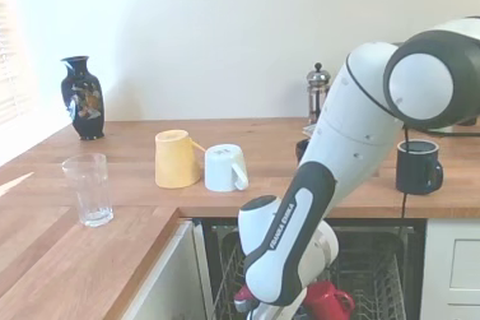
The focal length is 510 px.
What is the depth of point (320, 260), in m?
0.805
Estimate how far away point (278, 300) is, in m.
0.761
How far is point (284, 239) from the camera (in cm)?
73.0
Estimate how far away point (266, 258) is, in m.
0.754
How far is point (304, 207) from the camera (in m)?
0.702
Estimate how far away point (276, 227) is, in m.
0.733
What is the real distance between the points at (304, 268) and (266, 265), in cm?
5.9
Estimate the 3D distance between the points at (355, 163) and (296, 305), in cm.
40.8
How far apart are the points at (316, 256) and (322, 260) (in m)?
0.020
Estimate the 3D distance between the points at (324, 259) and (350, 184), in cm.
17.2
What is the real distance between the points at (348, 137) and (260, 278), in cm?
25.2
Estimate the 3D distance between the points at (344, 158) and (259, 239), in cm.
25.2
